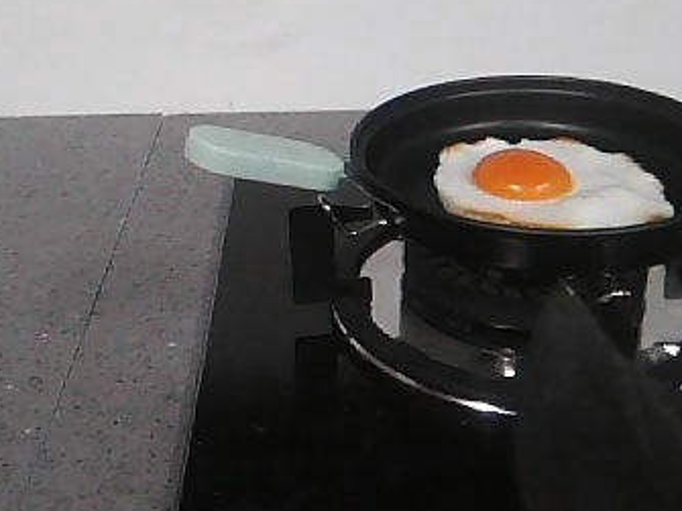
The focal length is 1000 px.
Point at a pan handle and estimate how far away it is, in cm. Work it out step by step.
Pixel: (231, 153)
Endpoints: (185, 145), (343, 171)
Size in the image = √((343 - 185)² + (171 - 145)²) = 160 px
True size ≈ 6.5 cm
Depth = focal length · true size / size in the image = 1000 · 6.5 / 160 = 40.6 cm
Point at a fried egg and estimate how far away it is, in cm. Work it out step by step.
Pixel: (556, 184)
Endpoints: (434, 180), (662, 185)
Size in the image = √((662 - 434)² + (185 - 180)²) = 228 px
True size ≈ 9.7 cm
Depth = focal length · true size / size in the image = 1000 · 9.7 / 228 = 42.5 cm
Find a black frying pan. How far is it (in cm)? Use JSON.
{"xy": [674, 139], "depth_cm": 47.2}
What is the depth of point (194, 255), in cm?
54.7
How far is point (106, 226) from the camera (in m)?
0.58
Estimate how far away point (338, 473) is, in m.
0.38
